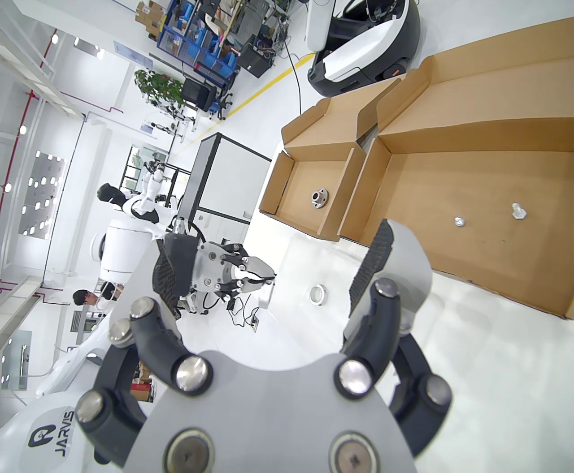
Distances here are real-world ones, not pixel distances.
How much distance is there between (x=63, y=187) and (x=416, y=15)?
6820mm

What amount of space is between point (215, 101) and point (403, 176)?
4137 mm

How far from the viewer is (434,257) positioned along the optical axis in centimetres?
33.9

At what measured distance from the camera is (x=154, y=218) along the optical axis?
202.0 cm

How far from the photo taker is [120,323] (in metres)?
0.074

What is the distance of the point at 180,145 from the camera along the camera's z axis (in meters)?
5.334

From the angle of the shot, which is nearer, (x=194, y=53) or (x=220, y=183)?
(x=220, y=183)

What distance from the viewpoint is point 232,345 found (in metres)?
2.253

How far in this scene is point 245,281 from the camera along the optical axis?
1.031 ft

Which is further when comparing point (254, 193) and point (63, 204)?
point (63, 204)

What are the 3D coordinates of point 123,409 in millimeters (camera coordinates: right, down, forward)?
(-45, 53, 61)

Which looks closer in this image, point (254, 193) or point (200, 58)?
point (254, 193)

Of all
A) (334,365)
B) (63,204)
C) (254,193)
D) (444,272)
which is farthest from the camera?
(63,204)

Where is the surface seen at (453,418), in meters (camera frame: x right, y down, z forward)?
(0.248, 0.260, 0.267)

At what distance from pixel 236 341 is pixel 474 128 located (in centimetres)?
240.5

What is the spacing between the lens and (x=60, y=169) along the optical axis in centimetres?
471.9

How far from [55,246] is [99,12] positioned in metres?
4.917

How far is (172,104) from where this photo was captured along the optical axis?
467.8 centimetres

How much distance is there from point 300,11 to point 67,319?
7603mm

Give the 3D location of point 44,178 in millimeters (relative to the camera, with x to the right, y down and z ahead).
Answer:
(-5185, -1194, 4579)

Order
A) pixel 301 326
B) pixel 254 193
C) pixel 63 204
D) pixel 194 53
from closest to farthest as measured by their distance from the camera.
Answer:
pixel 301 326
pixel 254 193
pixel 194 53
pixel 63 204

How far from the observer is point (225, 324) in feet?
8.168

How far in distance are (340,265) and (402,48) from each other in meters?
1.446
